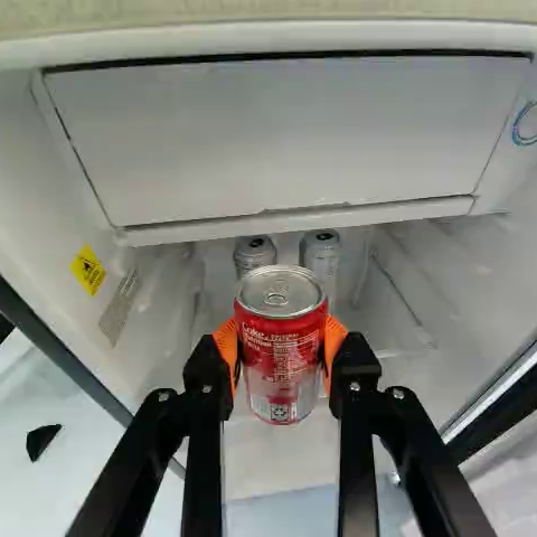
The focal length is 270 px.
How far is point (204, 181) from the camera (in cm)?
20.6
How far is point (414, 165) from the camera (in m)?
0.22
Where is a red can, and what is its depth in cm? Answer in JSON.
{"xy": [282, 302], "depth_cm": 15.5}
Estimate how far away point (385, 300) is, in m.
0.55
